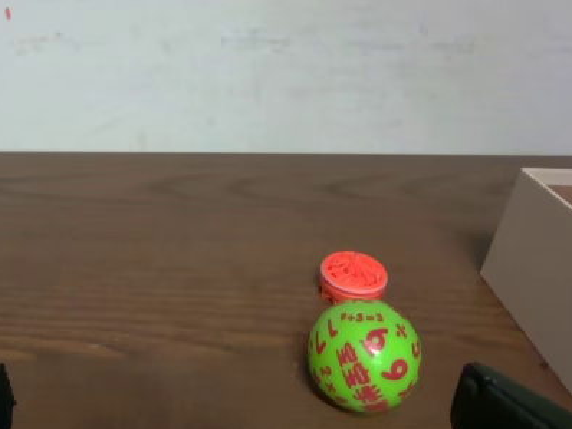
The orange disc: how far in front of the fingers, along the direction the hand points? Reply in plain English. Projected onto the approach axis, the distance from the fingertips to the orange disc comes to 24.2 cm.
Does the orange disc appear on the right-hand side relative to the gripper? yep
